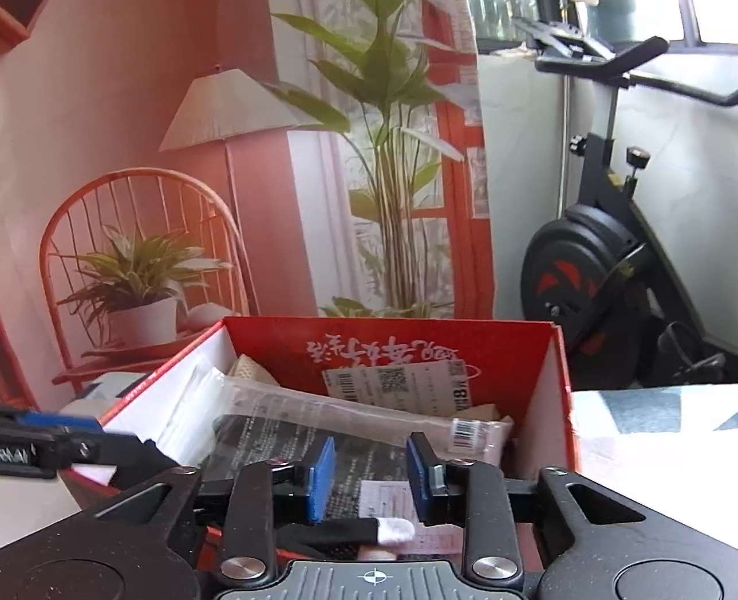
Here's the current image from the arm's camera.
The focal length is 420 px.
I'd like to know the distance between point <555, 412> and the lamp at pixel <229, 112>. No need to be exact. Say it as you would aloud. Six hundred eighty-nine millimetres.
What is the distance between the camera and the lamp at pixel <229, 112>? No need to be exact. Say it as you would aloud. Six hundred seventy-three millimetres.
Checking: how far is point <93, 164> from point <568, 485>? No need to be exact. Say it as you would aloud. Eight hundred eighteen millimetres.
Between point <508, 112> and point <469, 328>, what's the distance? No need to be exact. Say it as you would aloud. One thousand seventy-two millimetres.
